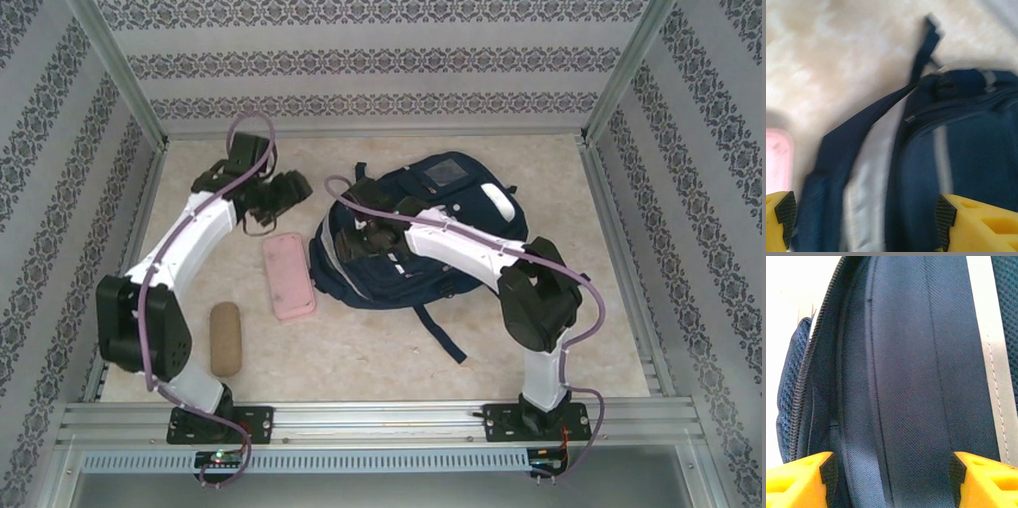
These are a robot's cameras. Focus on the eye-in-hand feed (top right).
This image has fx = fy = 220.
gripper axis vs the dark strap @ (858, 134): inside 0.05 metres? Yes.
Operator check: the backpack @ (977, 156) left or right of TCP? right
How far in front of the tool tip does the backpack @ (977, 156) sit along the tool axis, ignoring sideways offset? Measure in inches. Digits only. 5.5
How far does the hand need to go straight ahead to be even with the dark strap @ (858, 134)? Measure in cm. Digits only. 12.9
